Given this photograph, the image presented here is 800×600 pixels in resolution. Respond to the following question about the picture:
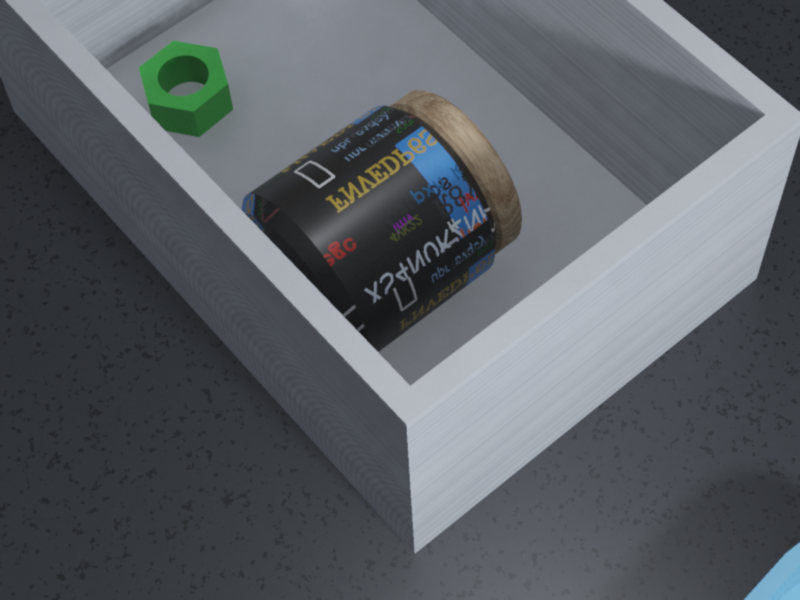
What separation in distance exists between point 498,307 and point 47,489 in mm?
210

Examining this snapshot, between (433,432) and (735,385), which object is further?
(735,385)

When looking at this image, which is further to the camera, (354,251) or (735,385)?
(735,385)

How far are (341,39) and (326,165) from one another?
6.17 inches

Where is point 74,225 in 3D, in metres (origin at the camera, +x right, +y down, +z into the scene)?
(-0.151, -0.034, 0.754)

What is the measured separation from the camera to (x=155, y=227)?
2.273ft

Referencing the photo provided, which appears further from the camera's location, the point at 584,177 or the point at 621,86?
the point at 584,177

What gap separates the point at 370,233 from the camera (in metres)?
0.647

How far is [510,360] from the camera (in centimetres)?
58.9

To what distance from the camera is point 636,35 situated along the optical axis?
0.666m

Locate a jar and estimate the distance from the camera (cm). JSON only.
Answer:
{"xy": [392, 213], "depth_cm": 65.1}

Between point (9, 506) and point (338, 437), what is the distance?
14.6cm

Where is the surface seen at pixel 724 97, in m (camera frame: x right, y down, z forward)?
(0.128, -0.080, 0.641)

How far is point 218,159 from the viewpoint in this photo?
766 mm

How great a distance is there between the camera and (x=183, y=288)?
720 mm

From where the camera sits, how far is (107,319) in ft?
2.387

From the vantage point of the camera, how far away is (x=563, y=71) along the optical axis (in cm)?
73.4

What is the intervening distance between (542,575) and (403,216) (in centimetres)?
15.6
